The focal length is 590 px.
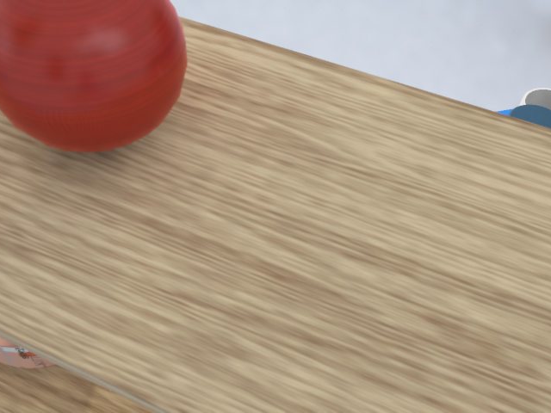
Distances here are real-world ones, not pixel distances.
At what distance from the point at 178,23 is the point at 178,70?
0.061ft

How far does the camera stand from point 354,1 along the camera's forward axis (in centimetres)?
271.5

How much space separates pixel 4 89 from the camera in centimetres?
21.2

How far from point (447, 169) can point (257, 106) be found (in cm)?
9.2

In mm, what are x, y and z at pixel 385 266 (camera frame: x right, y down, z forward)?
(42, 23, 226)

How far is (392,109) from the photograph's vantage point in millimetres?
284

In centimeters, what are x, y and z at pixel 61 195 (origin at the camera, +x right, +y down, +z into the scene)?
(-8.7, -0.4, 24.1)

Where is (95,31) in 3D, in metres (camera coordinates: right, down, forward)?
(-0.062, -0.060, 0.204)

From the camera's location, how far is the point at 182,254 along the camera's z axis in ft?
0.740

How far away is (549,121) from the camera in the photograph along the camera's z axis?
2.302ft

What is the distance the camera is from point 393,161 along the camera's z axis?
26.2cm

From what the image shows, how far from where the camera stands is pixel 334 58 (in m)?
2.430

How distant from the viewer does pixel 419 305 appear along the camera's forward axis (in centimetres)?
21.6

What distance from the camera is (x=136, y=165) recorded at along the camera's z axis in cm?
25.4

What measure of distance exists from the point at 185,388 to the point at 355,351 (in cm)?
5.8
